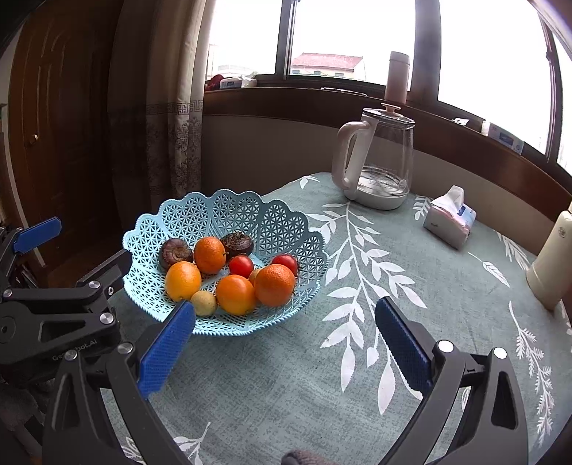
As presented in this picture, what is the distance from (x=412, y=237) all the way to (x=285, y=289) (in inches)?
10.40

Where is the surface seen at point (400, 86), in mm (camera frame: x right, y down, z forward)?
(315, -404, 463)

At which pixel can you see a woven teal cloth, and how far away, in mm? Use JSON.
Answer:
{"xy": [415, 272], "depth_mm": 273}

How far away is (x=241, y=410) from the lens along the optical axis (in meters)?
0.131

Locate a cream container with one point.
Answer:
[557, 258]

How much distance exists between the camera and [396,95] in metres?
0.482

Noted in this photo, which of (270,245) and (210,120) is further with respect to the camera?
(210,120)

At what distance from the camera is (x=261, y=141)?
0.764 meters

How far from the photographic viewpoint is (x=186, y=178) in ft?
2.867

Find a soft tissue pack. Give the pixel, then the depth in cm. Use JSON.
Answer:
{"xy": [451, 221], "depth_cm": 32.6}

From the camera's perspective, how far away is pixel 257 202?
303 millimetres

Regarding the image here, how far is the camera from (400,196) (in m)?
0.408

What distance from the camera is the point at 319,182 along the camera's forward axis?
1.578 ft

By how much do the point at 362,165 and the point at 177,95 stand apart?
754mm

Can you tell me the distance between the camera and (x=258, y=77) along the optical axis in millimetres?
756

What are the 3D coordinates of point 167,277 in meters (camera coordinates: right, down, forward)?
(-0.114, 0.043, 0.193)

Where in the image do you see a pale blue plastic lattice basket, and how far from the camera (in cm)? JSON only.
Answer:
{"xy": [251, 218], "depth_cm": 30.4}

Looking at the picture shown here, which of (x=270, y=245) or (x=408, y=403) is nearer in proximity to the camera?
(x=408, y=403)

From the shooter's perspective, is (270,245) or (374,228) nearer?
(270,245)

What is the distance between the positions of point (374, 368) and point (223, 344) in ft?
0.467

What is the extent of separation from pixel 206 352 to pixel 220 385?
0.034 metres

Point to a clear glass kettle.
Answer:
(382, 163)
